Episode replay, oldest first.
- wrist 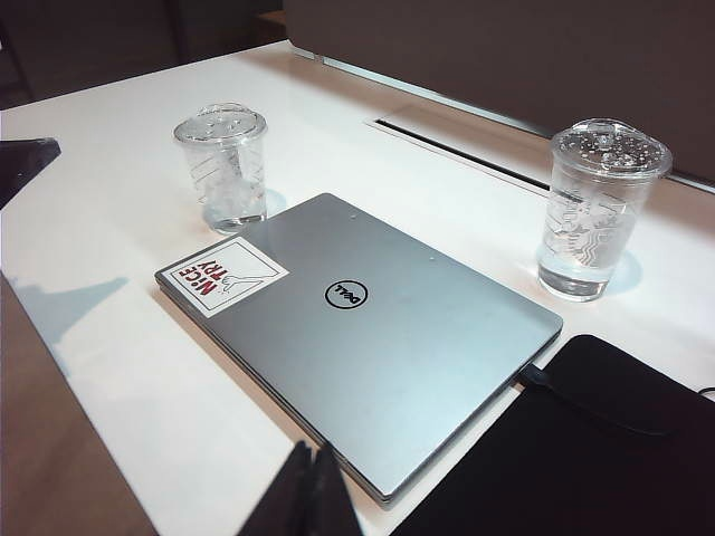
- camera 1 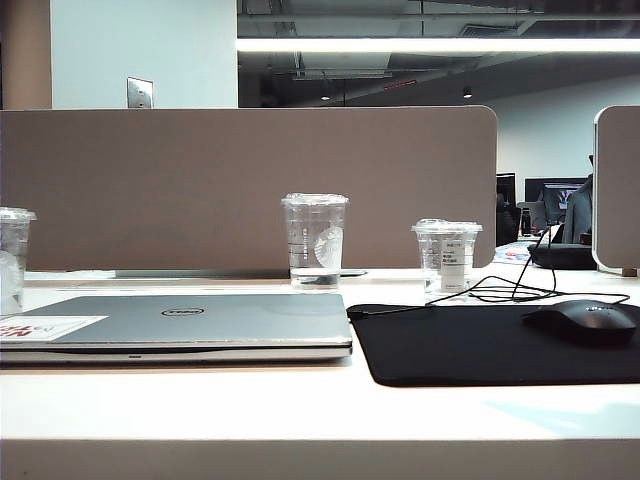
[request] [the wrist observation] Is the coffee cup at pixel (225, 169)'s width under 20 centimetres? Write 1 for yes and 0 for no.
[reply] 1
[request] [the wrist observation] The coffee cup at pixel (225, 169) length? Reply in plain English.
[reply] The span of the coffee cup at pixel (225, 169) along its longest direction is 13.3 centimetres.
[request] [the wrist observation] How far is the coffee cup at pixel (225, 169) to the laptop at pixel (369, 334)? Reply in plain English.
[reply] A straight line from the coffee cup at pixel (225, 169) to the laptop at pixel (369, 334) would be 23.8 centimetres long.
